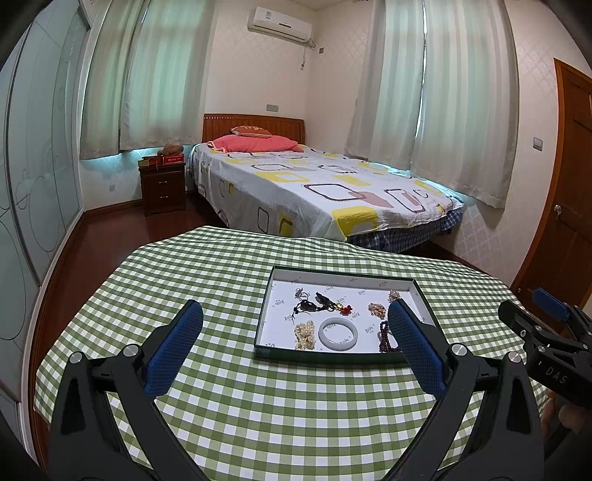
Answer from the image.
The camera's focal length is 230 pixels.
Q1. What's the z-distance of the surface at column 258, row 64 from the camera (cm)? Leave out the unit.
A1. 213.5

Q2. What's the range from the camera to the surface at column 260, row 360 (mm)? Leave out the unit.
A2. 308

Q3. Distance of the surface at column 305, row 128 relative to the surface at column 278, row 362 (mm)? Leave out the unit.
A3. 3056

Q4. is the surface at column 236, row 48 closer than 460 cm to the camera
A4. Yep.

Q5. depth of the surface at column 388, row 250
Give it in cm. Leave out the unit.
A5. 94.2

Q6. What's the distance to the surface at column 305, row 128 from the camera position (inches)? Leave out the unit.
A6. 112.4

